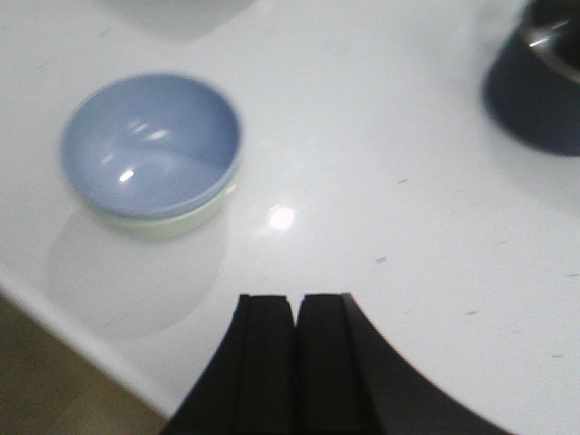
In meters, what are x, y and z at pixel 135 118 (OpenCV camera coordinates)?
(-0.133, -0.078, 0.394)

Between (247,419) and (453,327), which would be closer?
(247,419)

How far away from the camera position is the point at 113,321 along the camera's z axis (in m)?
0.333

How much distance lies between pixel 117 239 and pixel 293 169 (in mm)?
170

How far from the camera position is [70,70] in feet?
1.562

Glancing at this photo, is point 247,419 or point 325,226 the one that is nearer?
point 247,419

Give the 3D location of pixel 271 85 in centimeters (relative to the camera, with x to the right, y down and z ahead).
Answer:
(-1.7, -13.5, 49.6)

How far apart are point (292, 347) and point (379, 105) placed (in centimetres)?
43.6

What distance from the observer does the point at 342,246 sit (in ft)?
1.270

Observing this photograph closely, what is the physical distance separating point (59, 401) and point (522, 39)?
1108mm

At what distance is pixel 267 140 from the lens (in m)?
0.448

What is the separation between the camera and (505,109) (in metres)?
0.485

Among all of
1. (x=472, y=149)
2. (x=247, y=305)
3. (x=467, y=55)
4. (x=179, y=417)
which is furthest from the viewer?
(x=467, y=55)

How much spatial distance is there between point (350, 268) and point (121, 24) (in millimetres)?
391

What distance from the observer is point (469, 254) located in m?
0.392

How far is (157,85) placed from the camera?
0.381m

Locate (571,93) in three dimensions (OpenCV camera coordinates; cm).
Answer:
(26.4, -10.5, 41.8)

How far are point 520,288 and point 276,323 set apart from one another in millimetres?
347

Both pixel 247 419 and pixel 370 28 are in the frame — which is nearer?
pixel 247 419

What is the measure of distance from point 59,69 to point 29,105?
5.7cm

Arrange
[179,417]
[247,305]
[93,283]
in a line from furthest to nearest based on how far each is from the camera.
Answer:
1. [93,283]
2. [247,305]
3. [179,417]

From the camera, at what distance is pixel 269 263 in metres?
0.371

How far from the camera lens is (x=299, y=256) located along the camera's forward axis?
377 mm
